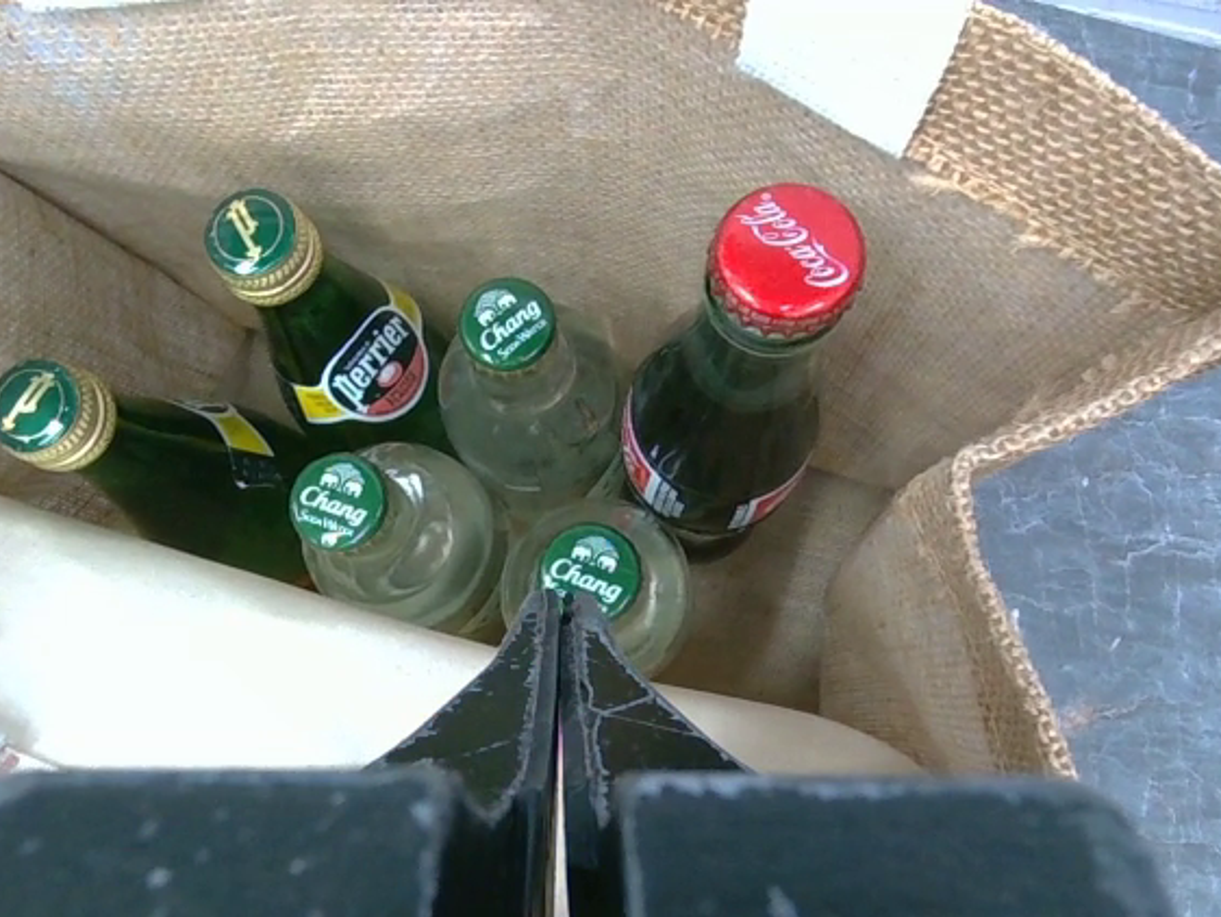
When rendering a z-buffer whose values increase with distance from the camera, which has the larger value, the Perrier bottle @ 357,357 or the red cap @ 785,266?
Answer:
The Perrier bottle
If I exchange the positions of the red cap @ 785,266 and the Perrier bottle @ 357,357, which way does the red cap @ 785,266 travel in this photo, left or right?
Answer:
Left
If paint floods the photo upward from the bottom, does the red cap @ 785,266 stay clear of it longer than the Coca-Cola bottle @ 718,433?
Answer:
Yes
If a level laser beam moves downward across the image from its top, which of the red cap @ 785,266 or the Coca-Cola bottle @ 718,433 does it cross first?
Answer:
The red cap
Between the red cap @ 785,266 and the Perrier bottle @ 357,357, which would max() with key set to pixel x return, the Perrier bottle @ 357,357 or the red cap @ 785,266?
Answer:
The red cap
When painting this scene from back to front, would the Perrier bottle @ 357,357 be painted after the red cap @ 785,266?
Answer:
No
